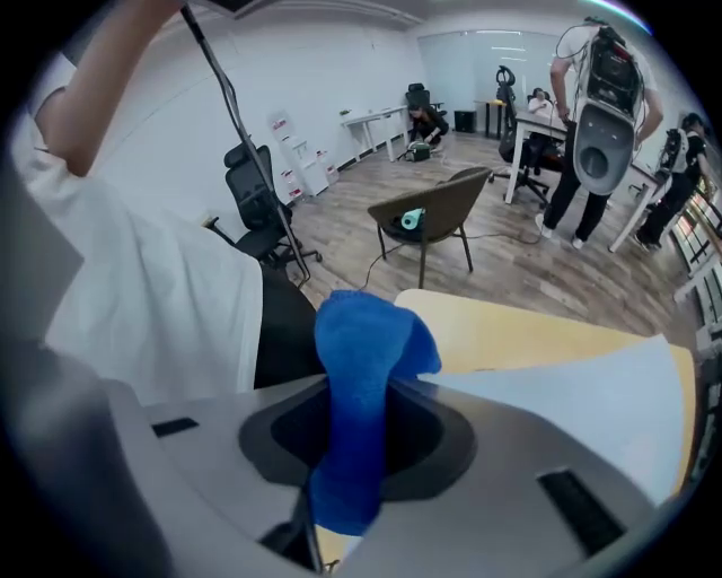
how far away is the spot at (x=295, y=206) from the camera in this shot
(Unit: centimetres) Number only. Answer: 235.2
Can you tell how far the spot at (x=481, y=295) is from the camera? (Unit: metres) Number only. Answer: 0.906
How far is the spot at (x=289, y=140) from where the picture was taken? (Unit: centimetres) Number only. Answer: 174.9
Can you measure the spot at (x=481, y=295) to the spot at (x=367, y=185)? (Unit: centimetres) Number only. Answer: 192.8
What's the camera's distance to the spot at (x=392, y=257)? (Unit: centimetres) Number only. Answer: 123.9
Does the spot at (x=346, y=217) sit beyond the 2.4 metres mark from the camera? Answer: Nope
